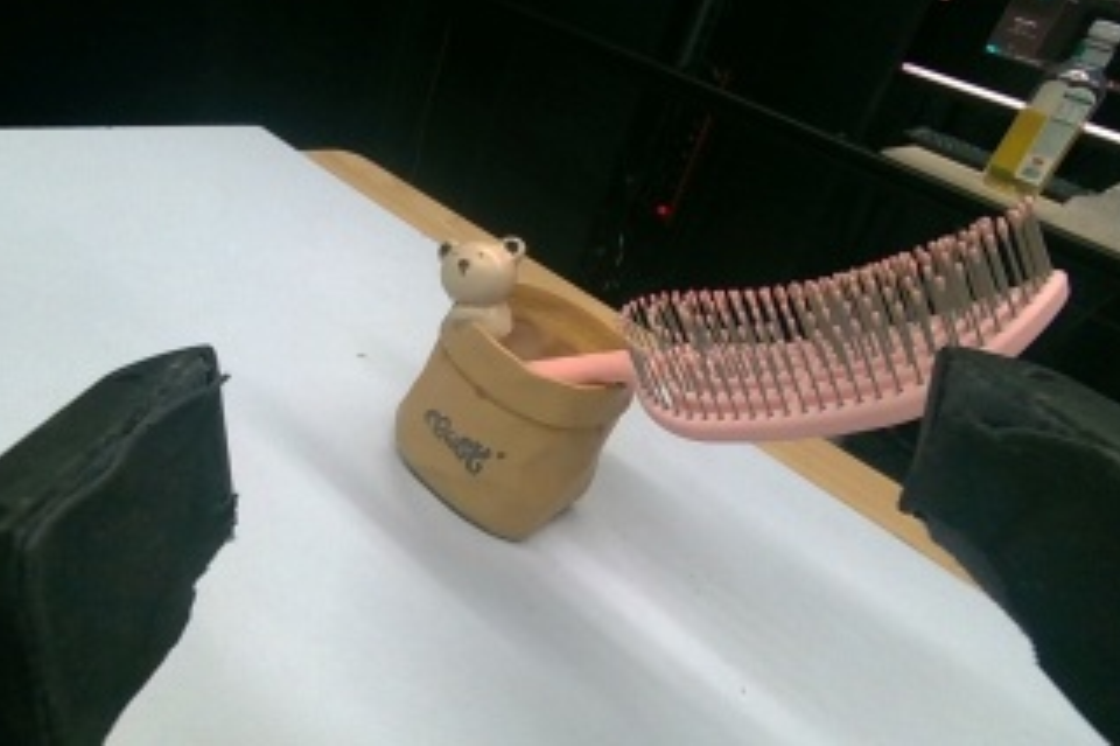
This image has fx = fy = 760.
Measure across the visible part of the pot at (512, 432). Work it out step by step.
Actual size ≈ 10.1 cm
Opposite edges: (482, 526), (543, 288)
Apparent size = √((543 - 482)² + (526 - 288)²) = 246 px
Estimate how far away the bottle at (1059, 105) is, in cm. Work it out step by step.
Actual size ≈ 7.6 cm
Opposite edges: (1036, 90), (1082, 121)
Apparent size = √((1082 - 1036)² + (121 - 90)²) = 55 px
Distance = focal length · actual size / apparent size = 760 · 7.6 / 55 = 105.0 cm
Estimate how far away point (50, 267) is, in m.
0.37
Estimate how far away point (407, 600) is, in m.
0.26
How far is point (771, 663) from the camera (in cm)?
28.4
